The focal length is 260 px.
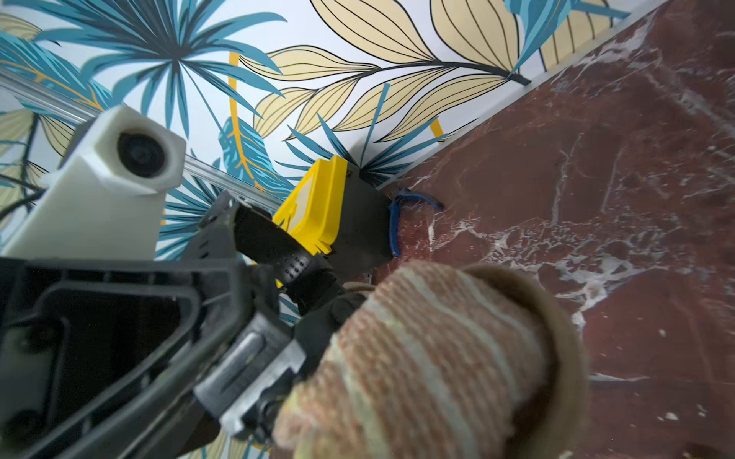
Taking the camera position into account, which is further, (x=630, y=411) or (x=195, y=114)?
(x=195, y=114)

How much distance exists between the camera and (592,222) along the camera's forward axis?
0.825ft

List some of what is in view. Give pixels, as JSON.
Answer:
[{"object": "black watch", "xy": [293, 263]}]

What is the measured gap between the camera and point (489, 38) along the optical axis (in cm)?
36.0

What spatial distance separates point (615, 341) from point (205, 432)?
288mm

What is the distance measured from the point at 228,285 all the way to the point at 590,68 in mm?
436

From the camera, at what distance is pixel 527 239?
29.7cm

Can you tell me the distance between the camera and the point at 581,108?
0.30 m

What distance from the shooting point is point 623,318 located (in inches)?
8.29

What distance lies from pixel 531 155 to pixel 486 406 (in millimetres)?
352

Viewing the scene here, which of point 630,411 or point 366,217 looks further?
point 366,217

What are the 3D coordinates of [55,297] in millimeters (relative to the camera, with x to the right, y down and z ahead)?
(-91, 20, 76)

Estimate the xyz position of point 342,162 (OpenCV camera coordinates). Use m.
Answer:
(-0.034, -0.110, 0.480)

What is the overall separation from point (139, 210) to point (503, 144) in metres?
0.41

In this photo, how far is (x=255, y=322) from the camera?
64 millimetres

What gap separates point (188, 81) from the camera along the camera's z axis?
50.8 cm

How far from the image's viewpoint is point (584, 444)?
0.20m

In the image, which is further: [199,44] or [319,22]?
[199,44]
